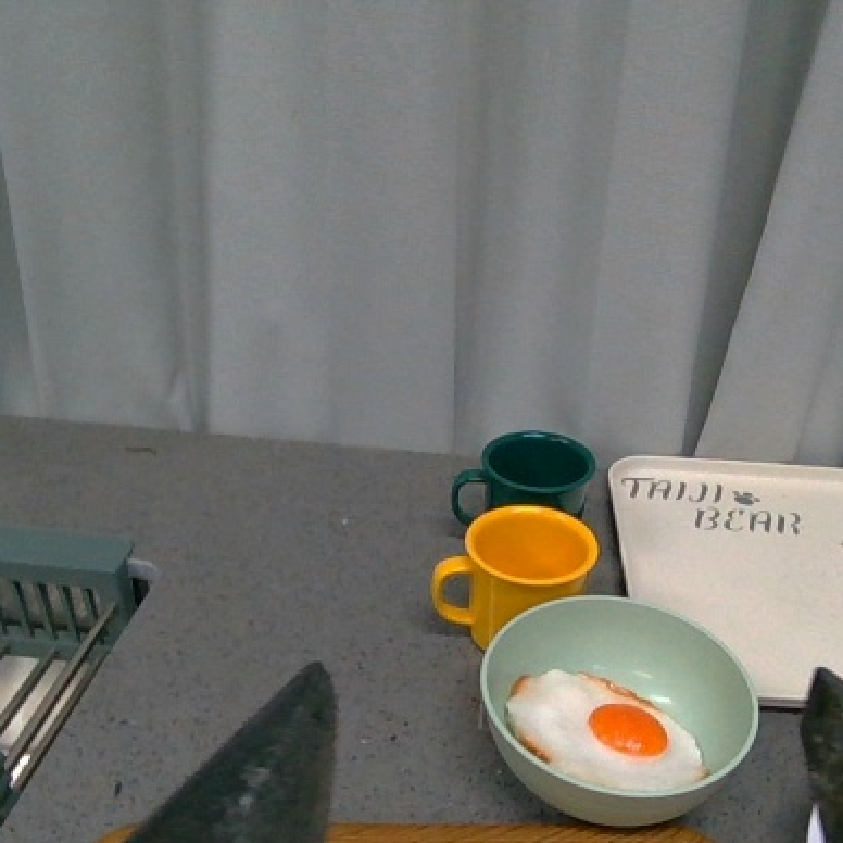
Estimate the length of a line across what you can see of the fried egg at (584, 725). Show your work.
Physical span ≈ 10.3 cm
Opposite edges: (508, 700), (704, 766)
Span in the image = √((704 - 508)² + (766 - 700)²) = 207 px
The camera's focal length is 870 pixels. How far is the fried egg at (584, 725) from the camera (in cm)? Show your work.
Distance from the camera = focal length × physical span / span in the image = 870 × 10.3 / 207 = 43.3 cm
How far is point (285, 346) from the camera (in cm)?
69.0
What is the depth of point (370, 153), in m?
0.599
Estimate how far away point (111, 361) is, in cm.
71.2
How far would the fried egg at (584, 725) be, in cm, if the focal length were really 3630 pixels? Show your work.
Distance from the camera = focal length × physical span / span in the image = 3630 × 10.3 / 207 = 180.6 cm
